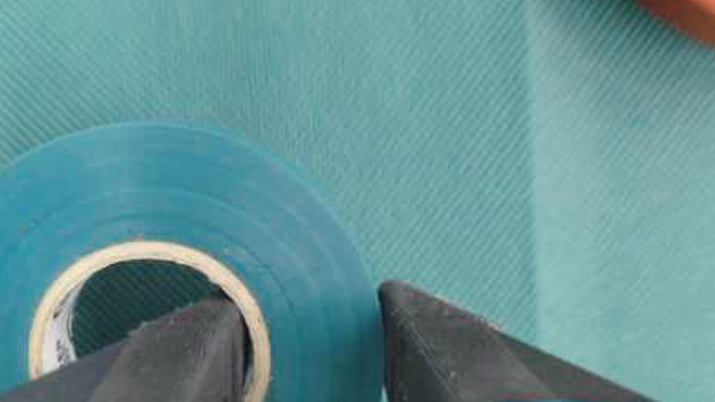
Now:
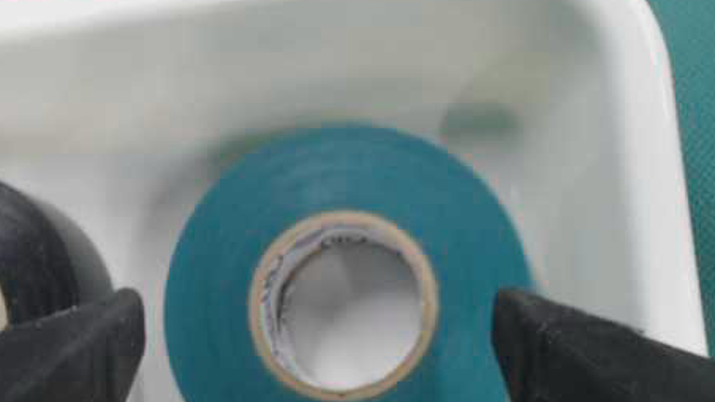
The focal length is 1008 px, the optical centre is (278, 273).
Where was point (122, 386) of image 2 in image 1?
on the gripper
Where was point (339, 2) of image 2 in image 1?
out of view
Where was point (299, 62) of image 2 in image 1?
out of view
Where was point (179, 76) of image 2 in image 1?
out of view
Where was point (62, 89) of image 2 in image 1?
out of view
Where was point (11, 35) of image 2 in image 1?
out of view
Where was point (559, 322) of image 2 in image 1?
on the gripper
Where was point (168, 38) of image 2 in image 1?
out of view
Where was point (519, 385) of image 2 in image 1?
on the gripper
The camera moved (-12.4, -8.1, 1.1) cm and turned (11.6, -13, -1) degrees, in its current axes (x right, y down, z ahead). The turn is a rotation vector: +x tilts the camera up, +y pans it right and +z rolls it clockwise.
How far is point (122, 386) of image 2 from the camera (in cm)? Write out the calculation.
Match in image 1: it moves with the camera, so can't triangulate
Estimated depth: about 15.8 cm
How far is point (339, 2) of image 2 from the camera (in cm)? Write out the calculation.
Match in image 1: out of view, so can't triangulate
Estimated depth: about 17.4 cm
